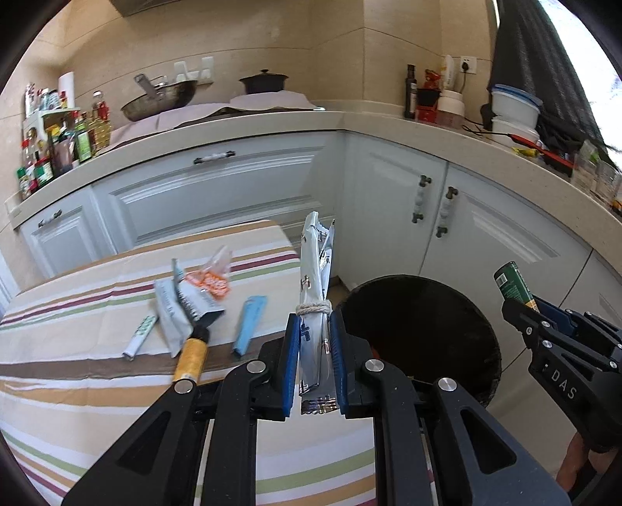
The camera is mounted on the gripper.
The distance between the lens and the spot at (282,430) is 15.1 centimetres.
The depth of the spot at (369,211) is 72.4 centimetres.
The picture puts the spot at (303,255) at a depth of 13.9 centimetres.
